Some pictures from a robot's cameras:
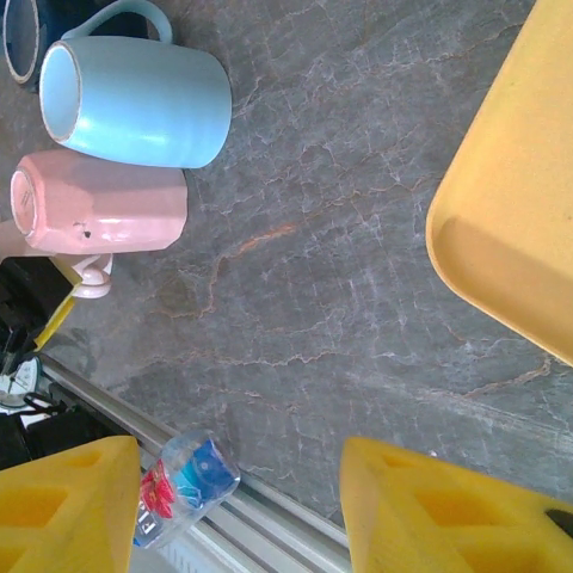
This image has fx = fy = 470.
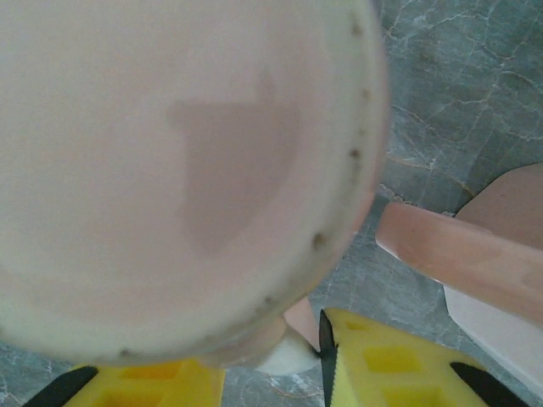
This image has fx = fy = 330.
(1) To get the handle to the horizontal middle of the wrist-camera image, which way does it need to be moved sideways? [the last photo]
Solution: Left
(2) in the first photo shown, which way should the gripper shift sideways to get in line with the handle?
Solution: Left
